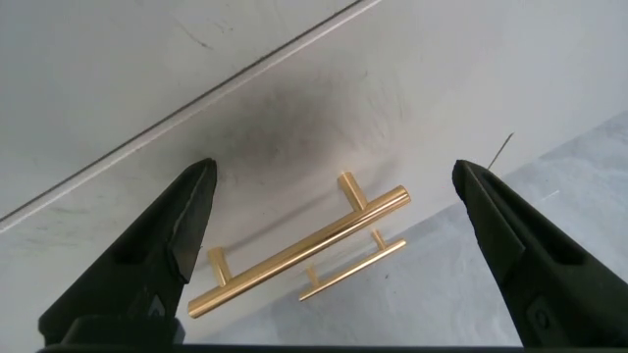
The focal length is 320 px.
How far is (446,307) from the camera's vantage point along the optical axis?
57.1cm

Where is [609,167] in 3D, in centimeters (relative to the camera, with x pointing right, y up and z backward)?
(54.1, 1.6, -57.5)

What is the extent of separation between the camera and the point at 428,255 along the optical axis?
1.993 ft

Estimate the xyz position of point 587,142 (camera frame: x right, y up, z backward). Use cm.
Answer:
(51.7, 6.3, -59.4)

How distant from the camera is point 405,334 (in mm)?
575

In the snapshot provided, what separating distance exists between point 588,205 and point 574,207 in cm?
2.2

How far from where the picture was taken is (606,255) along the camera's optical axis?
53.6 centimetres

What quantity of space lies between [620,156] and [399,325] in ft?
1.659

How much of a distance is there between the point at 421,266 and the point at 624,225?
1.137 feet

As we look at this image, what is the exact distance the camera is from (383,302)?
1.978ft

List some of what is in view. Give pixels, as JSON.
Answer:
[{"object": "slim gold metal bar handle", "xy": [300, 251]}]

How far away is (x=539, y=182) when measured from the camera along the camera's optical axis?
0.595m

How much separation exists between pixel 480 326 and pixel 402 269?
0.511ft

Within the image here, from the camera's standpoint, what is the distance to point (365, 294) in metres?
0.615

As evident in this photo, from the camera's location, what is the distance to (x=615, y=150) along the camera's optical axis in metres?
0.580
